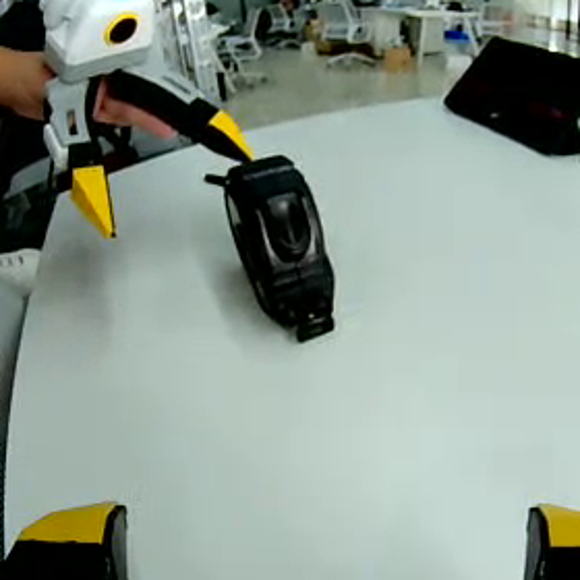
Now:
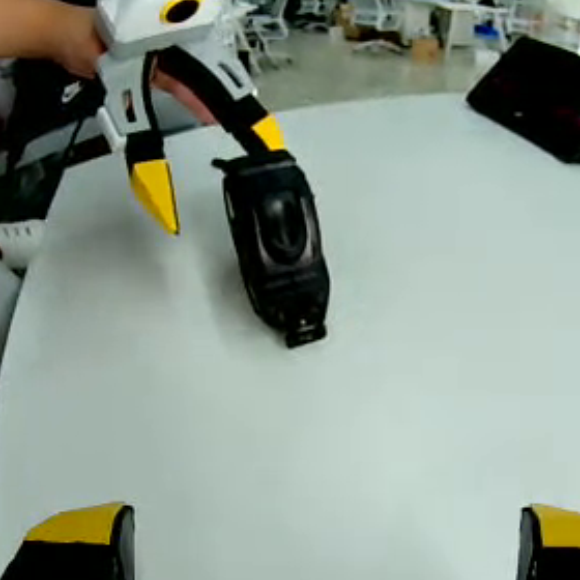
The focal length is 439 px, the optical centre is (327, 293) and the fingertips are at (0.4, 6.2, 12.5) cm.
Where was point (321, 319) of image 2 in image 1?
[329, 312]
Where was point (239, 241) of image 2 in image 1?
[242, 244]
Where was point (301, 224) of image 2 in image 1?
[304, 223]
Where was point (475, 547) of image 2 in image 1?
[480, 546]
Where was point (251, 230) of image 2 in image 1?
[257, 231]
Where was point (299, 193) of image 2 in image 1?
[301, 194]
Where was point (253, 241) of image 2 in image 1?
[259, 241]
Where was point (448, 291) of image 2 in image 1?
[446, 281]
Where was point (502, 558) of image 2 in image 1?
[509, 554]
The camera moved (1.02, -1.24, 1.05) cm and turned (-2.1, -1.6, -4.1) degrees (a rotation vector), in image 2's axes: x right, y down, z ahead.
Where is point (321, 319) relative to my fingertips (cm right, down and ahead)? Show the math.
Same point in image 1: (329, 312)
Lens distortion: small
Without the rotation = (329, 312) rotated by (2.1, 1.6, 4.1) degrees = (340, 296)
Shift in y = 296 - 319 = -23 px
Pixels from centre = 296 - 293 = 3 px
Depth = (focal length * move down - pixels from centre * move ahead) / shift = (439 * (-1.24) - 3 * 1.05) / (-23) = (-544.36 - 3.15) / (-23) = -547.51 / (-23) = 23.8 cm
Right of the camera = (x - centre x) * depth / focal length = (321 - 327) * 23.8 / 439 = -0.3 cm
Down from the camera = (y - centre y) * depth / focal length = (319 - 293) * 23.8 / 439 = 1.4 cm
From the fingertips = (right, down, depth) - fingertips = (-0.3, 1.4, 23.8) - (0.4, 6.2, 12.5) = (-0.7, -4.8, 11.3) cm
Would closing now pinch that exact spot? no
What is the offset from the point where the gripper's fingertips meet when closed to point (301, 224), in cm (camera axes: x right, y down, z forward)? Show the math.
Same point in image 1: (304, 223)
Lens distortion: small
Without the rotation = (304, 223) rotated by (2.1, 1.6, 4.1) degrees = (322, 205)
Shift in x = 322 - 301 = 21 px
Pixels from centre = 322 - 327 = -5 px
Depth = (focal length * move right - pixels from centre * move ahead) / shift = (439 * 1.02 - (-5) * 1.05) / 21 = (447.78 - (-5.25)) / 21 = 453.03 / 21 = 21.6 cm
Right of the camera = (x - centre x) * depth / focal length = (301 - 327) * 21.6 / 439 = -1.3 cm
Down from the camera = (y - centre y) * depth / focal length = (224 - 293) * 21.6 / 439 = -3.4 cm
From the fingertips = (right, down, depth) - fingertips = (-1.3, -3.4, 21.6) - (0.4, 6.2, 12.5) = (-1.7, -9.6, 9.1) cm
Would closing now pinch that exact spot? no
